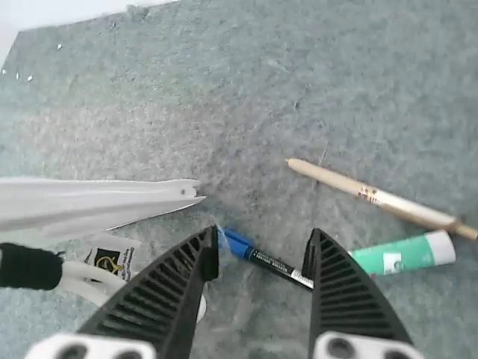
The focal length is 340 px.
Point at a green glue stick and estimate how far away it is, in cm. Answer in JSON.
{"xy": [430, 250], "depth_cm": 20.8}
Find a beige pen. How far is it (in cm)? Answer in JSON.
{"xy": [435, 220], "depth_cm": 22.1}
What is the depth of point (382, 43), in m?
0.306
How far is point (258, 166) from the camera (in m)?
0.304
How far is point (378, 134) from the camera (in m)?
0.271
